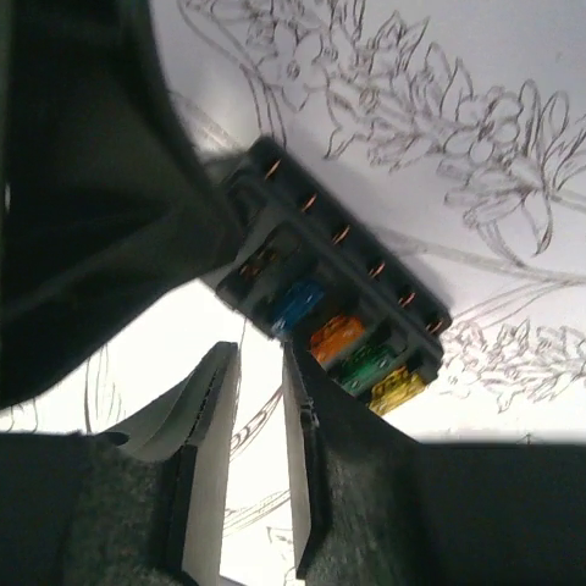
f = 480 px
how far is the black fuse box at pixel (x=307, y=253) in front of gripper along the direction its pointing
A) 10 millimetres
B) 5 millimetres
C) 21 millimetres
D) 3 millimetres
C
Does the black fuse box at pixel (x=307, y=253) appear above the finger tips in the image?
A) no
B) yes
B
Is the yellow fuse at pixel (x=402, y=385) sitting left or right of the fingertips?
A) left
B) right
B
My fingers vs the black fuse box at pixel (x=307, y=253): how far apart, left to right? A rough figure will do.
18 millimetres right
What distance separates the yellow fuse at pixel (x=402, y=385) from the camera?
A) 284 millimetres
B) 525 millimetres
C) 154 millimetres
C
